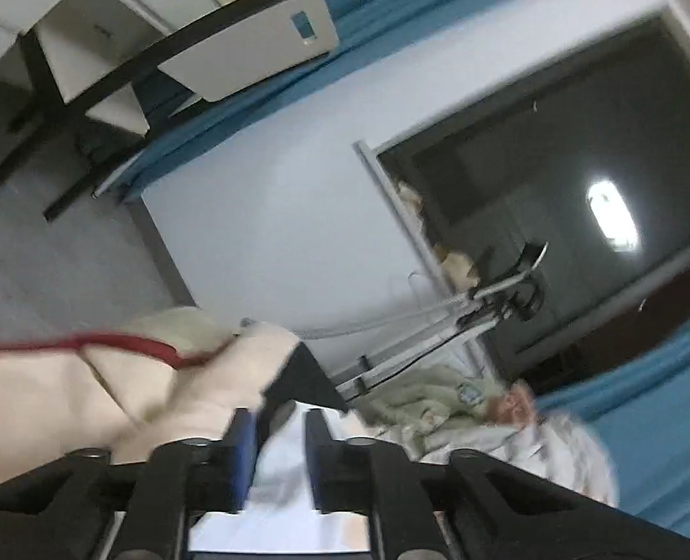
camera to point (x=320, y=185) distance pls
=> 156.9cm, roughly.
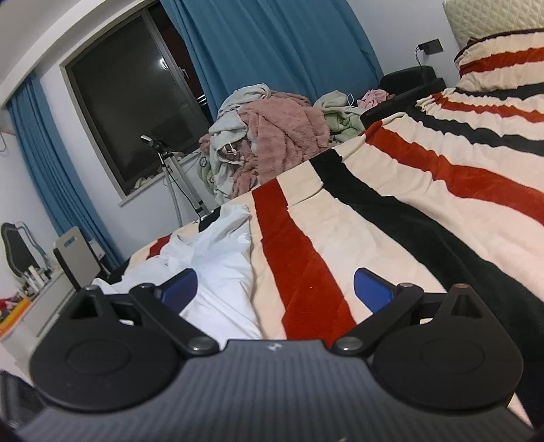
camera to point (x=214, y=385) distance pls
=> 4.2cm, roughly.
